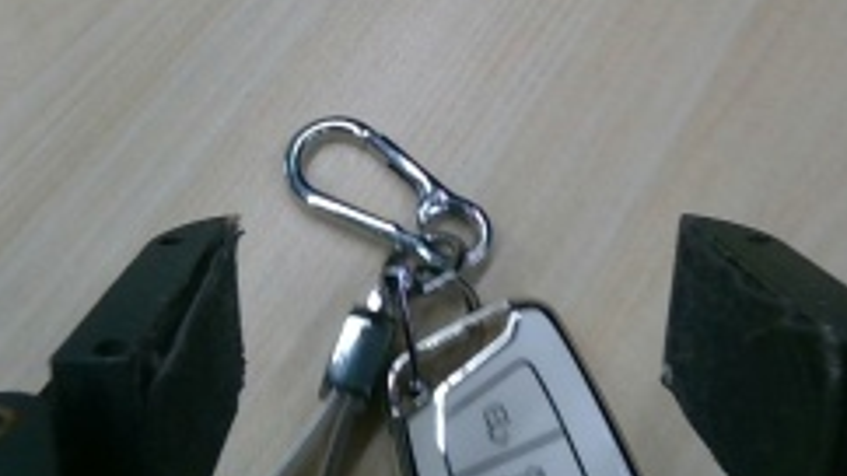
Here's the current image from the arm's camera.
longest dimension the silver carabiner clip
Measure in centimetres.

4.7 centimeters

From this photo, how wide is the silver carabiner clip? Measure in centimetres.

1.8 centimeters

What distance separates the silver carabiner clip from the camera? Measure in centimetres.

15.3 centimeters

